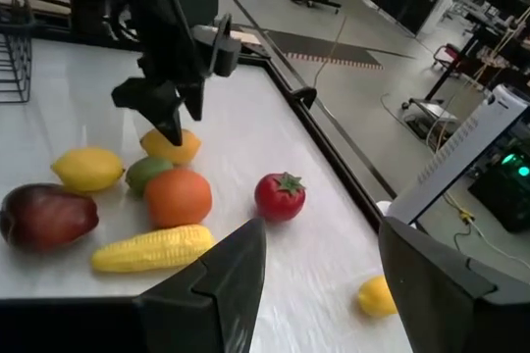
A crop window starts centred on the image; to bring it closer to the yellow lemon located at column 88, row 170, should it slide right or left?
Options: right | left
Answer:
left
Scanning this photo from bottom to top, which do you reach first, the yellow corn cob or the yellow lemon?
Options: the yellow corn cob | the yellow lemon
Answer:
the yellow corn cob
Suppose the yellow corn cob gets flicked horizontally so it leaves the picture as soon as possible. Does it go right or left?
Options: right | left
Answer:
left
